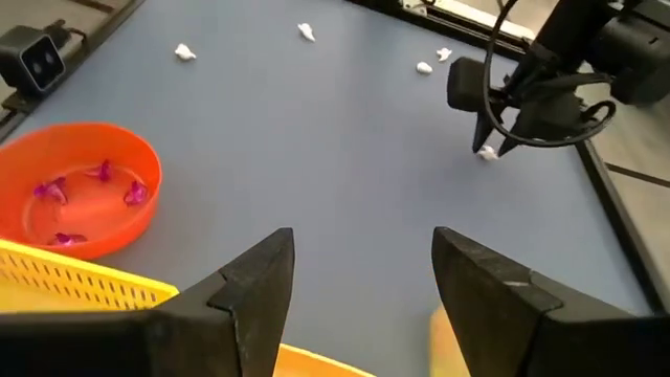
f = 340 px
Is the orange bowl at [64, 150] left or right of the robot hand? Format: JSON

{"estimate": "left"}

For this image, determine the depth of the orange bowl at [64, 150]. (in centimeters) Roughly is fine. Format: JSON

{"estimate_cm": 29}

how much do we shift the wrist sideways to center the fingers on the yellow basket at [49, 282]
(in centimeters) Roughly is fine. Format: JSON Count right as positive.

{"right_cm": -21}

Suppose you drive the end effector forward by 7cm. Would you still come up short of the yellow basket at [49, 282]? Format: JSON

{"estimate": true}

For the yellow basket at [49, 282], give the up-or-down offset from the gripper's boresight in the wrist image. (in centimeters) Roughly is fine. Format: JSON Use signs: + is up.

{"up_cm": -9}

